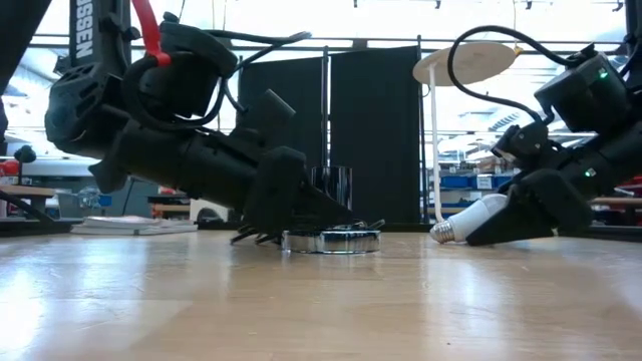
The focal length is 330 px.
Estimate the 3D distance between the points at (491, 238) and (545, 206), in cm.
7.0
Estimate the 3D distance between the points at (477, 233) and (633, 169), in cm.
15.8
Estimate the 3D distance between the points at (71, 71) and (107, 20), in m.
0.059
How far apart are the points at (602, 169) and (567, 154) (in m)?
0.033
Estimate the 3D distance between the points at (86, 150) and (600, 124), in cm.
49.0
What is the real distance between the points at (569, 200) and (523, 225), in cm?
5.8
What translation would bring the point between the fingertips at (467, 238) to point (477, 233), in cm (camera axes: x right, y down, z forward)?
-0.8, -1.3, -4.2
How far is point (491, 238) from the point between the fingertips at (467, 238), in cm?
4.9
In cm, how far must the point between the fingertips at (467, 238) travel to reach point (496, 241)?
5.2
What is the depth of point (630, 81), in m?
0.374
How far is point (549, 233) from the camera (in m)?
0.305
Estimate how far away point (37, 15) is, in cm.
36.9
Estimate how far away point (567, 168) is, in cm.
34.2
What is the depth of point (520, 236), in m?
0.330
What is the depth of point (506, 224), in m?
0.338
